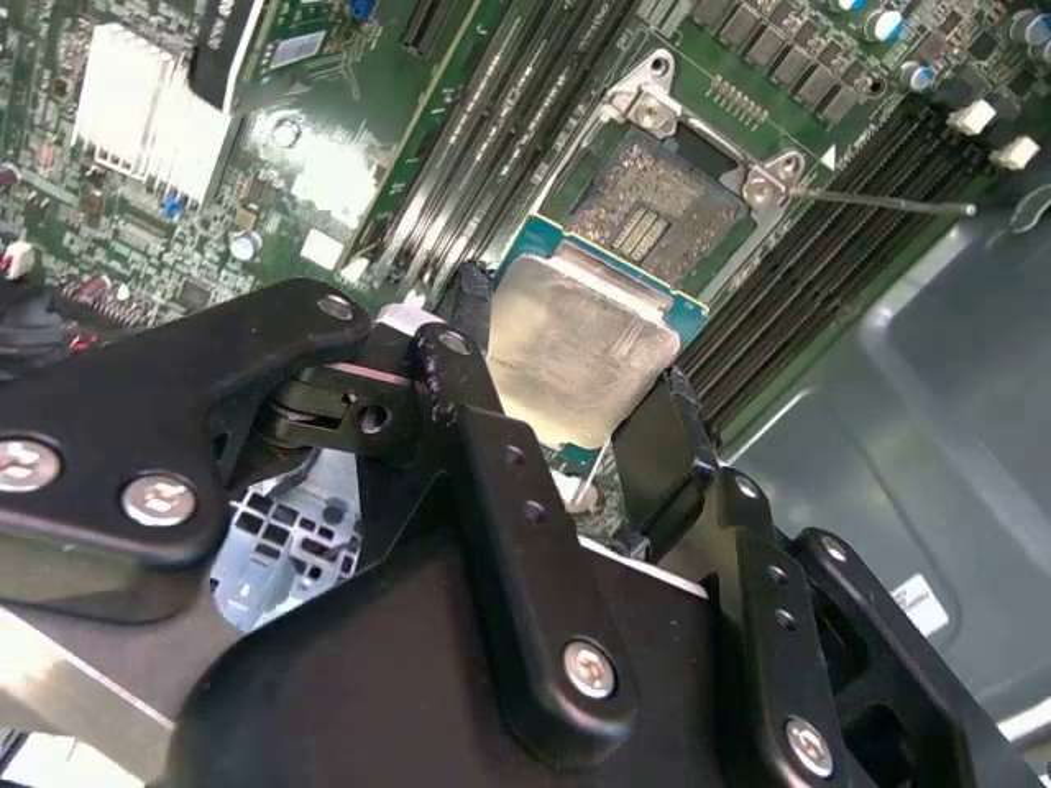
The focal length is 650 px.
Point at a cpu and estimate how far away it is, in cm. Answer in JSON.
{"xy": [578, 325], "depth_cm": 14.0}
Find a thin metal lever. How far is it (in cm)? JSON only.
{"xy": [895, 204], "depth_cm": 21.8}
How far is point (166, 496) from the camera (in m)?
0.06
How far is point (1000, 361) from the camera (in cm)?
19.2
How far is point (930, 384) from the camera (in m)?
0.21
